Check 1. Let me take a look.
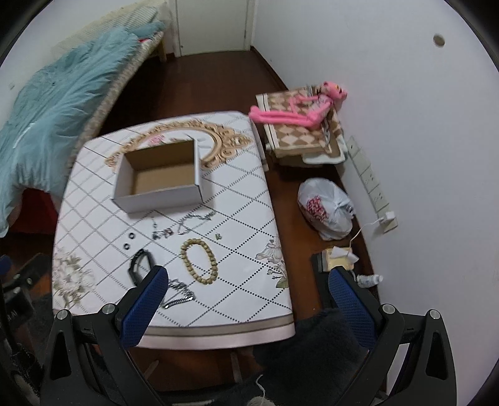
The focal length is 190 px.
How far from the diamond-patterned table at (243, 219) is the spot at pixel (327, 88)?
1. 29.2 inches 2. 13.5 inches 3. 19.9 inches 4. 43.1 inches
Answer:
1
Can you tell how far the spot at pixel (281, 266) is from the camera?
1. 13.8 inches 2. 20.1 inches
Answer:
1
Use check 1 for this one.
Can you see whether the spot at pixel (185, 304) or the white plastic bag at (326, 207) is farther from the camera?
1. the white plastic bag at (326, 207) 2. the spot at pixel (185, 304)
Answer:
1
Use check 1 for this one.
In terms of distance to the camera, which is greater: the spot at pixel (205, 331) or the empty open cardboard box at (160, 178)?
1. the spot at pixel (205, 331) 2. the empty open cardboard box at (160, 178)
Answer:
2
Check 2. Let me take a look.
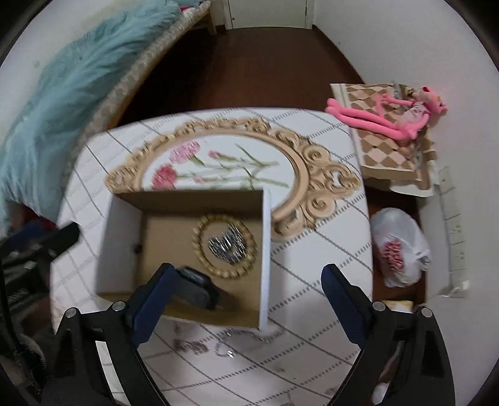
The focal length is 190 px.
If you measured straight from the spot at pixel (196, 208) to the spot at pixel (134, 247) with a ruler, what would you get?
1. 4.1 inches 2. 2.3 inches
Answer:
1
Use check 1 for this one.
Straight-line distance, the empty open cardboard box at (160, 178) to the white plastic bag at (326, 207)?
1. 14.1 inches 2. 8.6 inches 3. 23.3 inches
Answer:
3
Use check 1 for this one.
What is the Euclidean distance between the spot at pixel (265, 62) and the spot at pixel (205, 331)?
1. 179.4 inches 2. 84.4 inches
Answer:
2
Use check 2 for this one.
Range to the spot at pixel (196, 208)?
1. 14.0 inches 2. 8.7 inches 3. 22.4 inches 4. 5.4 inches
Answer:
2
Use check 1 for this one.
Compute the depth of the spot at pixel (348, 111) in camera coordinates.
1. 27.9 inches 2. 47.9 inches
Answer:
1
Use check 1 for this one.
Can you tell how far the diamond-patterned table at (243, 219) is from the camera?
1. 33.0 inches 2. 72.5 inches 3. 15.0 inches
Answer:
3
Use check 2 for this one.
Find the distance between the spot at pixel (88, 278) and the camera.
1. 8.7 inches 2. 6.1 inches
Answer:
1
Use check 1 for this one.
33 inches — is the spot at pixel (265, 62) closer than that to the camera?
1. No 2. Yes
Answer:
1
